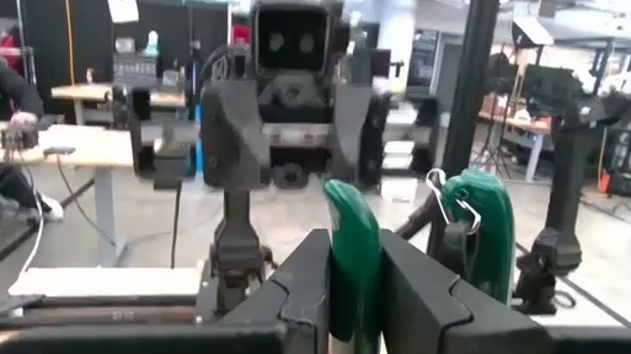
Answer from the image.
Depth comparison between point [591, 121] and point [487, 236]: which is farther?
Point [591, 121]
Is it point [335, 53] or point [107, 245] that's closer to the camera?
Point [335, 53]
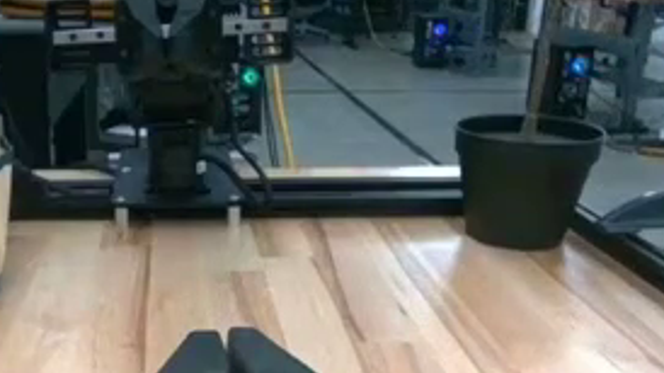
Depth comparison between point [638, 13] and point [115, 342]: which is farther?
Point [638, 13]
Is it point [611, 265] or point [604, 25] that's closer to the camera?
Point [611, 265]
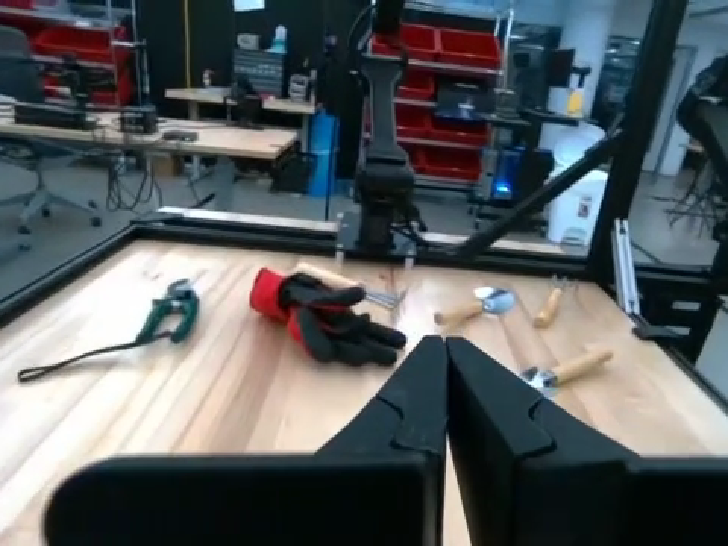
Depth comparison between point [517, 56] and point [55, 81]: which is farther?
Point [517, 56]
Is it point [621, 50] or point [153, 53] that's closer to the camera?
Point [621, 50]
